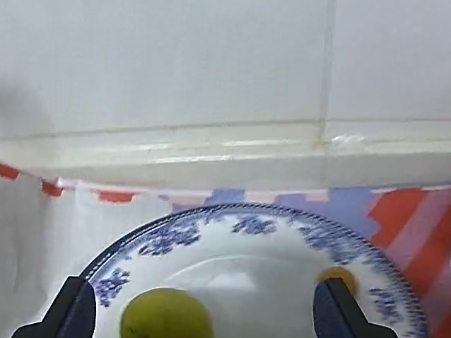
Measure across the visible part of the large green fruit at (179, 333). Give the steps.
Physical span ≈ 4.9 cm
Edges: (119, 333), (213, 333)
Span in the image = 213 − 119 = 94 px
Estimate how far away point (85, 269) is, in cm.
27.7
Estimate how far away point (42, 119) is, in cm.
31.4
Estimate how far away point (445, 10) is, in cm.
24.9
